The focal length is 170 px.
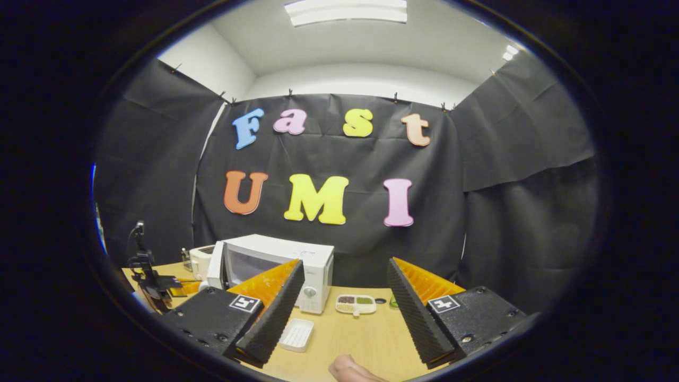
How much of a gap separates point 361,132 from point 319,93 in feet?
1.79

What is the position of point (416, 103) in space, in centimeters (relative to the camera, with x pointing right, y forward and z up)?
(57.7, 102.9, 79.6)

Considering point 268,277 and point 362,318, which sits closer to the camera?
point 268,277

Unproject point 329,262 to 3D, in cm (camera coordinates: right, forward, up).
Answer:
(-4.6, 60.4, -29.9)

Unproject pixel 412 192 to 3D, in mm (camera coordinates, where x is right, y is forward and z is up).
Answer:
(403, 897, 14)

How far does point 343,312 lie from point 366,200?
656mm

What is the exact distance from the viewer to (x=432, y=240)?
0.83m

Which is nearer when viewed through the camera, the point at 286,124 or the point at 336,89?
the point at 286,124

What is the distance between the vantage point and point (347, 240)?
89.4 centimetres

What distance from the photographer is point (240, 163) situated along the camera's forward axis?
3.129 ft

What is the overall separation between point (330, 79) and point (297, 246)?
1755 mm

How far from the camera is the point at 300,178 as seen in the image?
1001 mm

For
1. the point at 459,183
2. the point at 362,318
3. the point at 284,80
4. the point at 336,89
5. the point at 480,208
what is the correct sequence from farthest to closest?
the point at 284,80 > the point at 336,89 > the point at 459,183 > the point at 480,208 > the point at 362,318

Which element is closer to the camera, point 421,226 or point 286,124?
point 421,226

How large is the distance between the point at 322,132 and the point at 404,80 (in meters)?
1.32

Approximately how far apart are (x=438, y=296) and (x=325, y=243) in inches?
34.34

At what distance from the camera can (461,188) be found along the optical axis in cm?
83.2

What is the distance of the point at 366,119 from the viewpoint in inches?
40.79

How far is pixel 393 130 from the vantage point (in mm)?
1004

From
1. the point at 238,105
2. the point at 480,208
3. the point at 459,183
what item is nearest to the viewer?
the point at 480,208

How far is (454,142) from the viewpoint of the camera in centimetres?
89.3

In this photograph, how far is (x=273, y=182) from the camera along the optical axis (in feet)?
3.21

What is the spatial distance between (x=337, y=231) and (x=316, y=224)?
129 mm
